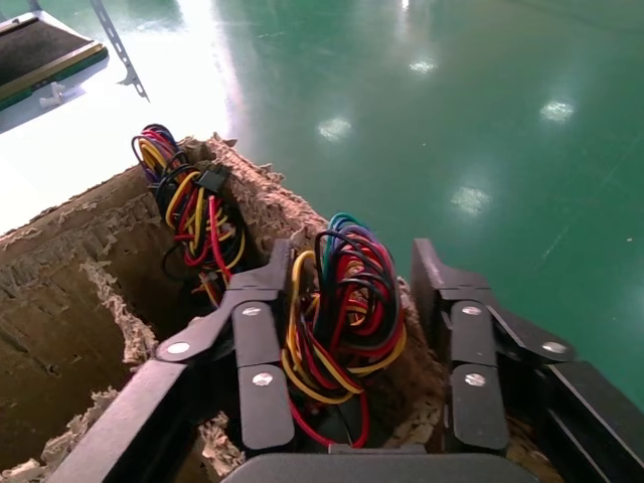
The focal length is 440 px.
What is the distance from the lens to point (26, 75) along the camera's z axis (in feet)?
4.53

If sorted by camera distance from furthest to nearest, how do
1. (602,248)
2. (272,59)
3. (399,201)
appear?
1. (272,59)
2. (399,201)
3. (602,248)

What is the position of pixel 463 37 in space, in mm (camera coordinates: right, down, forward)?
(699, -1007, 2167)

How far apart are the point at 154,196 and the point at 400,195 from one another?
54.48 inches

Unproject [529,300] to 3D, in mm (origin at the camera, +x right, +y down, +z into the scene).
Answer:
(593, 168, 1244)

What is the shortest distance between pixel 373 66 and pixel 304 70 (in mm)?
341

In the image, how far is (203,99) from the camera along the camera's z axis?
2138 millimetres

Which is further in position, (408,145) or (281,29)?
(281,29)

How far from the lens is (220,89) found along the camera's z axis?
7.146 feet

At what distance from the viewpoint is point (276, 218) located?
211 millimetres

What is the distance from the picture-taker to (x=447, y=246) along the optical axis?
55.08 inches

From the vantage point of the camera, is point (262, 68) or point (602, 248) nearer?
point (602, 248)

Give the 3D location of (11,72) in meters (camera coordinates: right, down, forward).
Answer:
(-0.996, -0.541, 1.406)

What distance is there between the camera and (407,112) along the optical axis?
185.1 centimetres

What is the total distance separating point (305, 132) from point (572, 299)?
1179 millimetres

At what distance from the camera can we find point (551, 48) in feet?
6.59

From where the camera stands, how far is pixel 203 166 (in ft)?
0.78

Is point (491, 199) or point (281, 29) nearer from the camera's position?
point (491, 199)

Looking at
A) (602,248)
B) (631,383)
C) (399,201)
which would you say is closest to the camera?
(631,383)

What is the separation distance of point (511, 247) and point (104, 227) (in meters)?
1.33

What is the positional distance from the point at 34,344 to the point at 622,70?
2272mm

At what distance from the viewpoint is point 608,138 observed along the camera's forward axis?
1597 millimetres

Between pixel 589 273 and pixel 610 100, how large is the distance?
879 millimetres
